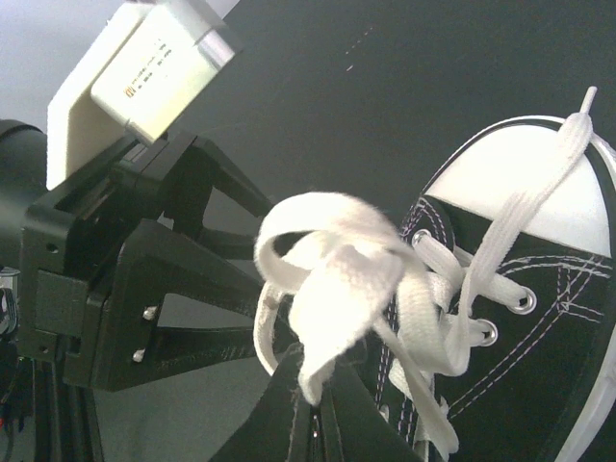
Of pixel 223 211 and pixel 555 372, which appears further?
pixel 223 211

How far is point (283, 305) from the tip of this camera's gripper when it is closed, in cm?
4.7

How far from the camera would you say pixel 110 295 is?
116mm

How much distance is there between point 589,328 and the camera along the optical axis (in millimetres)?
116

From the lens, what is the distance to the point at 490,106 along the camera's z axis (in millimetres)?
206

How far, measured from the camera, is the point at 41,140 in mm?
144

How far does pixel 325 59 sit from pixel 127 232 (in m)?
0.237

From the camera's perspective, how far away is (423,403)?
107 mm

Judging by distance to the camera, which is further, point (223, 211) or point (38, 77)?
point (38, 77)

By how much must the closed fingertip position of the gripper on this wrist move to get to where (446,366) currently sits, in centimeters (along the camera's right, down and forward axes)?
(3.8, 0.5, 1.2)

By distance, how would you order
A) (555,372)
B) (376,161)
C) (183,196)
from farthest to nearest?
(376,161) > (183,196) > (555,372)

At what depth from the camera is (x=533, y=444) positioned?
112 millimetres

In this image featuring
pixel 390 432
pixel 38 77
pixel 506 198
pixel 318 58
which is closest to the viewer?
pixel 390 432

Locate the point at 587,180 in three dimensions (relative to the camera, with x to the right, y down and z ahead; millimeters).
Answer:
(99, -18, 130)

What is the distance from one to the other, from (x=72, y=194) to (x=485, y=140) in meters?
0.155

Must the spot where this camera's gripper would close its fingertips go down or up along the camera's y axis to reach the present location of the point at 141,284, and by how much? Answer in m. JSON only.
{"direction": "up", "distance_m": 0.018}

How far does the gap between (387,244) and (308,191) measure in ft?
0.575

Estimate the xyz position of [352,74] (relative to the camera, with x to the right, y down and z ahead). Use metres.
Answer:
(0.037, -0.119, 0.283)

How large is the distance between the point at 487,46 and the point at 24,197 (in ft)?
0.824

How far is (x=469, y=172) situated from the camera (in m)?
0.152

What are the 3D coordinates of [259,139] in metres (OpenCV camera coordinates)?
(-0.037, -0.076, 0.308)

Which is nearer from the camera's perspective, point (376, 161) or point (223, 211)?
point (376, 161)

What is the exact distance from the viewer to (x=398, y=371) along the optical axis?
122 millimetres

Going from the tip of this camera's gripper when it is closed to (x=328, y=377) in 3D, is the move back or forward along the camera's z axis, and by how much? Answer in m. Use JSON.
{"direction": "back", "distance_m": 0.021}

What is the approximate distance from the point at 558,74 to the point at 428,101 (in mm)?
67

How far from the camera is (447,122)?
21.6cm

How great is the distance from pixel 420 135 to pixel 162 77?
0.517ft
